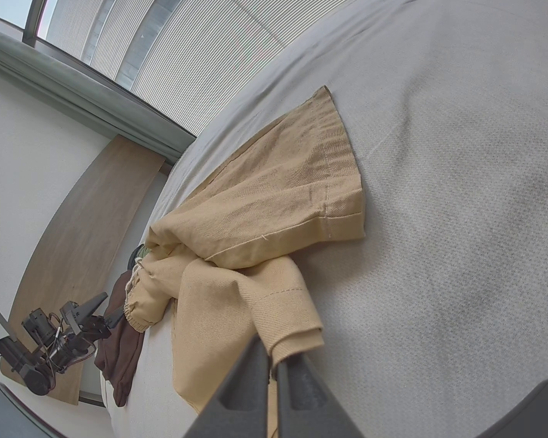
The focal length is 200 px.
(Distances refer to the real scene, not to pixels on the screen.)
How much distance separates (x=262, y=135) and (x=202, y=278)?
23.6 centimetres

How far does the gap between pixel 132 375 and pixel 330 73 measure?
67.0 cm

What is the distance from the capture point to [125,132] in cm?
106.5

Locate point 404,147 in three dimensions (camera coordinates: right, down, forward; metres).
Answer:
(0.088, -0.048, 0.116)

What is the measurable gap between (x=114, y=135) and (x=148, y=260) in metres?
1.363

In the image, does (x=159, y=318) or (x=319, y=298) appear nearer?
(x=319, y=298)

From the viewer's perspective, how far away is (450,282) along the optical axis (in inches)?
2.71

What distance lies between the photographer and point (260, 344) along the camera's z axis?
0.074 metres

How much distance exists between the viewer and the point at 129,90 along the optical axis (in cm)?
97.3

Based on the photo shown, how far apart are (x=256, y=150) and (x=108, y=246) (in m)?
1.021

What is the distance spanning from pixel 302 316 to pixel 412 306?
0.053 metres

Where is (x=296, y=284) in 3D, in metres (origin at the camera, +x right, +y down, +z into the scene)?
(0.011, 0.032, 0.095)

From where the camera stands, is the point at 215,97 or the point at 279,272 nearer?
the point at 279,272

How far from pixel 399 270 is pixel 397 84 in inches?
6.52

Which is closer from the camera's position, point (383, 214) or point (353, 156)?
point (383, 214)

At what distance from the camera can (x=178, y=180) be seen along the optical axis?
0.811m

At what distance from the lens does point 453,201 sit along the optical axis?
0.081 meters

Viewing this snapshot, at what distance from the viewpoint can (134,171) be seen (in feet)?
3.562

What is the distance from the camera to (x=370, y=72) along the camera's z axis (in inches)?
7.19

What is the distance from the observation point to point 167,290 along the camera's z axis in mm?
206

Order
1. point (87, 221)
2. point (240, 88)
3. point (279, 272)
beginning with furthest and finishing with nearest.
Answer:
1. point (240, 88)
2. point (87, 221)
3. point (279, 272)

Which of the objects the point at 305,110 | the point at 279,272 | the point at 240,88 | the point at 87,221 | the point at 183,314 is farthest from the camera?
the point at 240,88

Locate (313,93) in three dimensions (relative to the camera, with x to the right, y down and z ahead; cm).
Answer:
(5.3, -16.8, 23.9)
